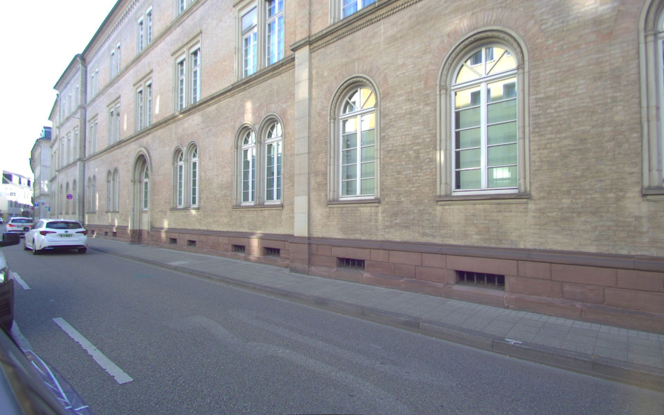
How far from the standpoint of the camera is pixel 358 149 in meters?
8.13

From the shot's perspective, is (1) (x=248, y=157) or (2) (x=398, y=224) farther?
(1) (x=248, y=157)

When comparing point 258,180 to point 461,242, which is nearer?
point 461,242

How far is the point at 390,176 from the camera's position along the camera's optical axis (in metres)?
7.19

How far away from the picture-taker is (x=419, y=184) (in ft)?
22.1

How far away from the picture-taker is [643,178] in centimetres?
451

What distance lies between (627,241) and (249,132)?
10385 mm

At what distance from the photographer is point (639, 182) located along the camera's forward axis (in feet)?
14.9

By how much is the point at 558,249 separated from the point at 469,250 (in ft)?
4.31

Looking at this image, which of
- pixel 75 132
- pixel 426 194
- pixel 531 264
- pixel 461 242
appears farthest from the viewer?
pixel 75 132

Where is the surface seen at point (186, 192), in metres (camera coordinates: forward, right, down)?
(14.78, -6.03, -0.56)

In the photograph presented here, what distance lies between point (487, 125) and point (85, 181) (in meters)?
30.6

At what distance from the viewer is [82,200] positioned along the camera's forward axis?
90.2ft

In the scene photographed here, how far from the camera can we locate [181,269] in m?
10.3

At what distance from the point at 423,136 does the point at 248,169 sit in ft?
24.4

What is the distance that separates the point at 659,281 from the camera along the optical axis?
432 centimetres

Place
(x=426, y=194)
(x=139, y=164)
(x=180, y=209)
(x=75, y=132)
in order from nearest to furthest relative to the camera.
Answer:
(x=426, y=194), (x=180, y=209), (x=139, y=164), (x=75, y=132)

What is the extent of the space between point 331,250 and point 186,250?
27.8ft

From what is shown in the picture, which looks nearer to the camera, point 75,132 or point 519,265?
point 519,265

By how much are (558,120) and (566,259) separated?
6.55 feet

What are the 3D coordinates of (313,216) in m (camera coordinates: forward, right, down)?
(8.77, -0.34, 0.25)

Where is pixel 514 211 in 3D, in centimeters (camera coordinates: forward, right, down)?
(556, 303, 7)

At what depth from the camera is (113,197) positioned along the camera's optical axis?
22215 millimetres
